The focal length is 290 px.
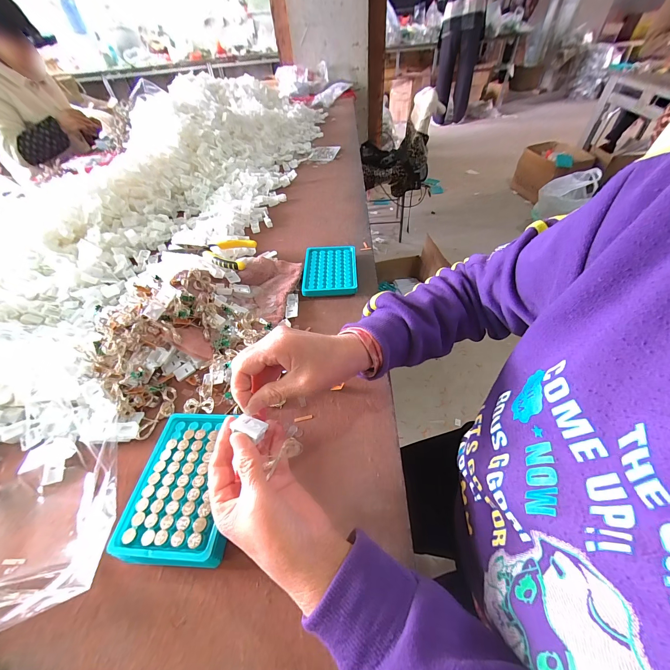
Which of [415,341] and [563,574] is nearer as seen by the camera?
[563,574]

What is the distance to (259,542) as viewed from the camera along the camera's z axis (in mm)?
204

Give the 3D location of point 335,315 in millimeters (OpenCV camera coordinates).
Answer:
(1, -33, 481)

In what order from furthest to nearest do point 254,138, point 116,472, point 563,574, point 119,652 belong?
point 254,138 → point 116,472 → point 119,652 → point 563,574

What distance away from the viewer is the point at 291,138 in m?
1.123

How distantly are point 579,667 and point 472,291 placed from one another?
28.9cm

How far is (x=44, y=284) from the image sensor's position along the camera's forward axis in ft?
1.793

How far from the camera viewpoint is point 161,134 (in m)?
0.937

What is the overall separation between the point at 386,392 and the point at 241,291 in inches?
12.16

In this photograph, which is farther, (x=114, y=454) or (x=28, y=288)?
(x=28, y=288)

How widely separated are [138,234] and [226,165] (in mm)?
367

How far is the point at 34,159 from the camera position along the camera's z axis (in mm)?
1260

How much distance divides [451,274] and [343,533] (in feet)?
0.989

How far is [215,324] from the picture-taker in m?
0.435

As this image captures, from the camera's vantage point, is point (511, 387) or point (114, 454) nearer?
point (511, 387)

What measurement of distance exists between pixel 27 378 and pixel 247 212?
529 millimetres

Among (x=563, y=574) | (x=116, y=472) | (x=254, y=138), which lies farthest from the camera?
(x=254, y=138)

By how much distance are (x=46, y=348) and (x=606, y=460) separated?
25.89 inches

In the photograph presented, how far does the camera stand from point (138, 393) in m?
0.384

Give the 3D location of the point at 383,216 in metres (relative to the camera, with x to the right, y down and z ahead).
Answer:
(0.365, -0.885, 2.180)

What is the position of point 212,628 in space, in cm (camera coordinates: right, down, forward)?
(-10.2, 24.3, 24.1)

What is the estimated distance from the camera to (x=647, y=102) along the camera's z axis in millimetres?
1598

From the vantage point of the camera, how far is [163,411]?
0.374 meters
